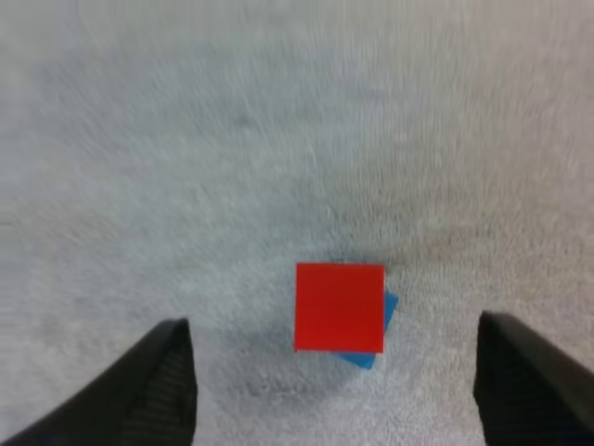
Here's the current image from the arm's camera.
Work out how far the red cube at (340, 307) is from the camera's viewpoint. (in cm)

~25 cm

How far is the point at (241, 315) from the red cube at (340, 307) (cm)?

~9 cm

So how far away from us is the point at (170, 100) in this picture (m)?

~0.34 m

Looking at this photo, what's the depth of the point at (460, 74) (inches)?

~13 in

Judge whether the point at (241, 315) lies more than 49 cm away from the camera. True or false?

False

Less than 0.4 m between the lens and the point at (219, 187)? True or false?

True

